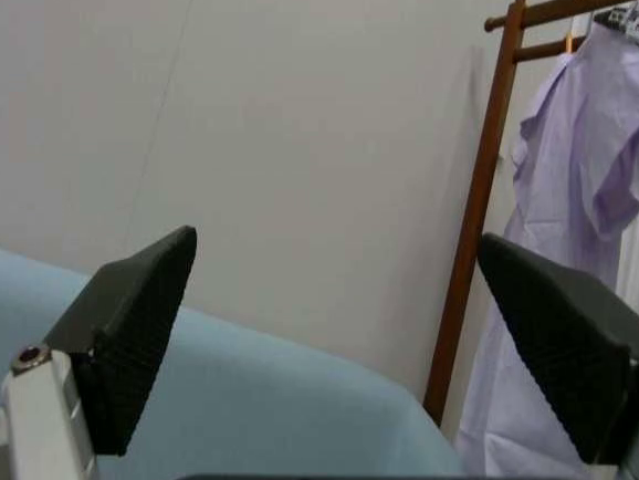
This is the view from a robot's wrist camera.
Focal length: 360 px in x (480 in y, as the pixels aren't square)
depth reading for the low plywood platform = can't see any low plywood platform
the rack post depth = 93.8 cm
